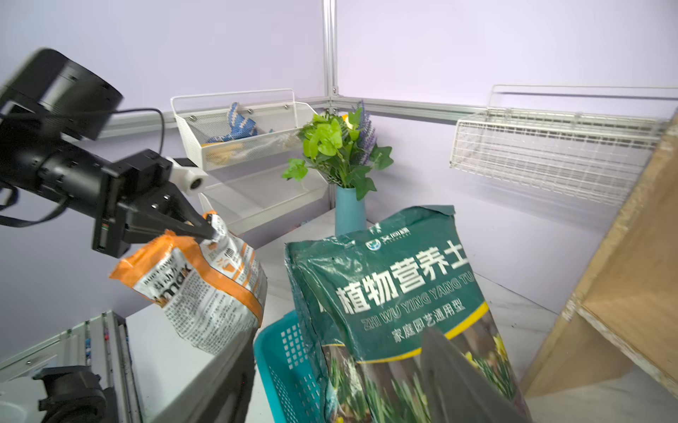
does the dark green bag at pixel <399, 285> fall within 47 cm of gripper tips
Answer in JSON.
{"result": true}

